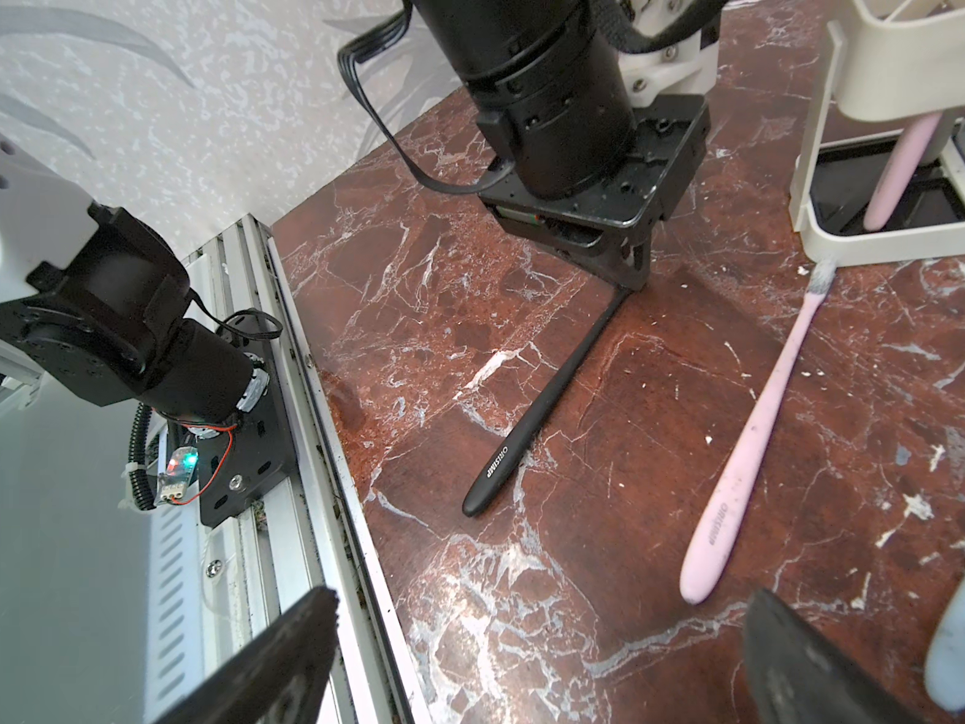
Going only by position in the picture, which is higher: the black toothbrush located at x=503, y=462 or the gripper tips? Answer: In the picture, the black toothbrush located at x=503, y=462 appears higher than the gripper tips.
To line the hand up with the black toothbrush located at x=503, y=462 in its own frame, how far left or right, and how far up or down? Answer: Move 2.0 cm left and 6.0 cm down.
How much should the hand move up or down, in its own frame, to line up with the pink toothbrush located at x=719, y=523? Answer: It's 5.0 cm down in the gripper's frame.
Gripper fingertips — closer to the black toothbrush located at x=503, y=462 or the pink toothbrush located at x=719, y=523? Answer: The pink toothbrush — that one's closer.
